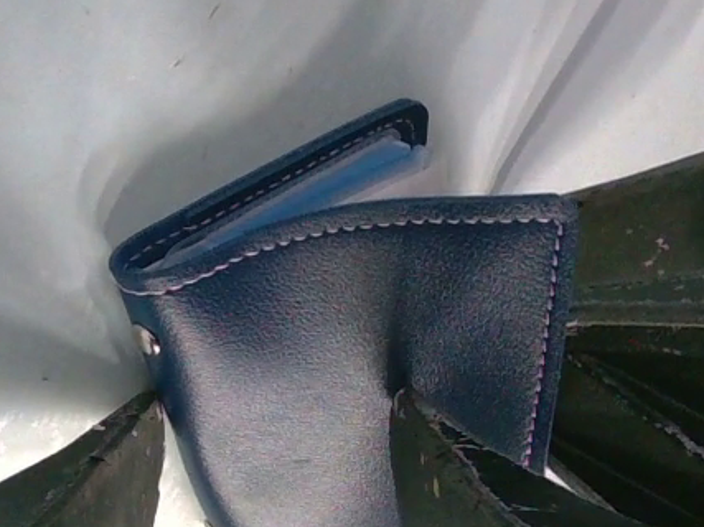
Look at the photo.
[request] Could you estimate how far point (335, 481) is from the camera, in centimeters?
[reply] 15.7 cm
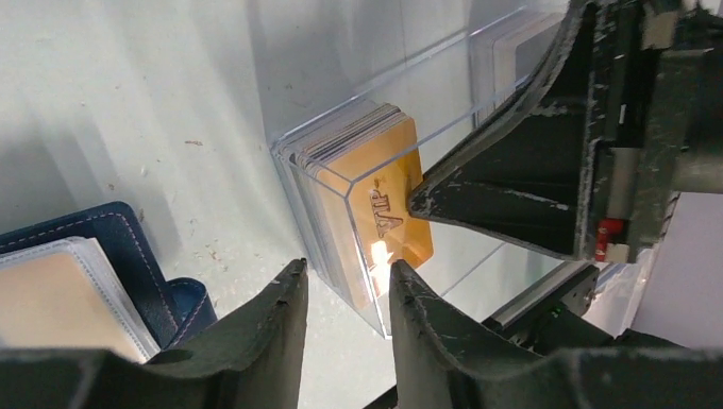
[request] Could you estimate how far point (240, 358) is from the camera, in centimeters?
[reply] 7.1 cm
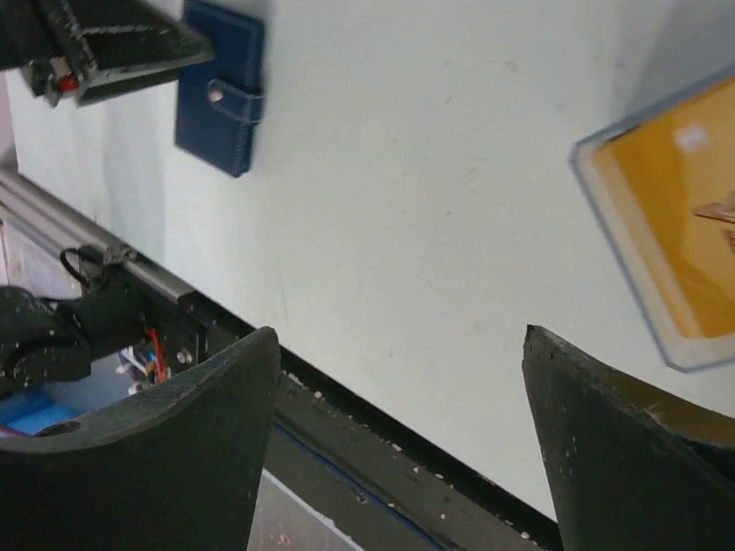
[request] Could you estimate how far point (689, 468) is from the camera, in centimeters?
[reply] 5.8 cm
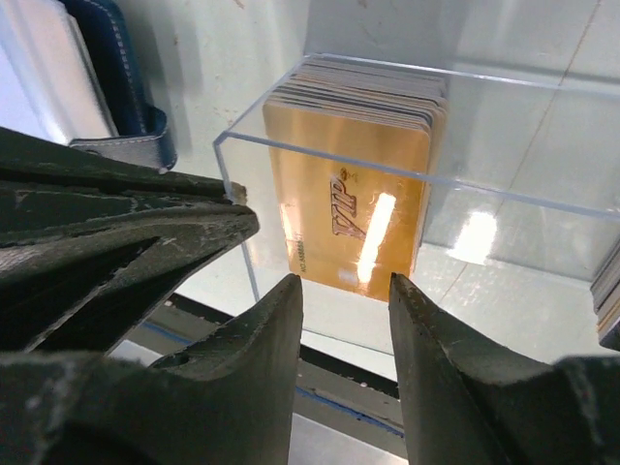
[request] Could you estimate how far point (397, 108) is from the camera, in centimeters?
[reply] 12.8 cm
